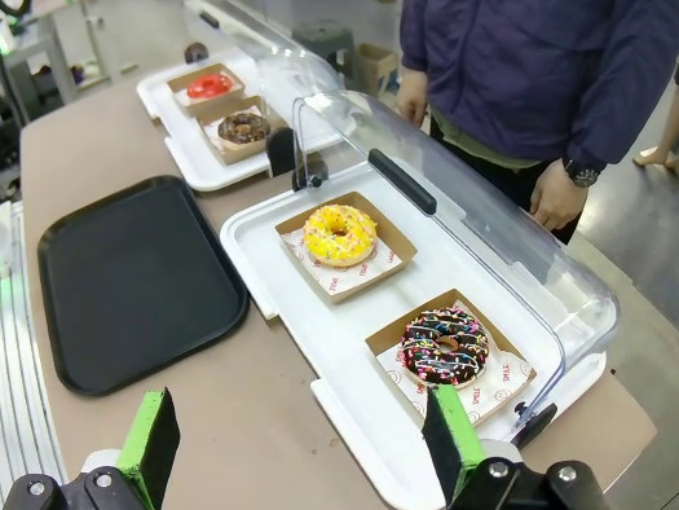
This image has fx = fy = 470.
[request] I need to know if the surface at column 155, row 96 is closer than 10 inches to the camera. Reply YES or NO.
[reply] NO
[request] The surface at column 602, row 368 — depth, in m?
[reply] 0.466 metres
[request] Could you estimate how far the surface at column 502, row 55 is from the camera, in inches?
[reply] 23.3 inches
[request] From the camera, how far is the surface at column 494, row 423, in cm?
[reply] 43.6 centimetres
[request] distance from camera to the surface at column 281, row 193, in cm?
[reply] 70.8 centimetres
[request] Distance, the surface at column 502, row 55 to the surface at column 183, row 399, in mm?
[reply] 606 millimetres
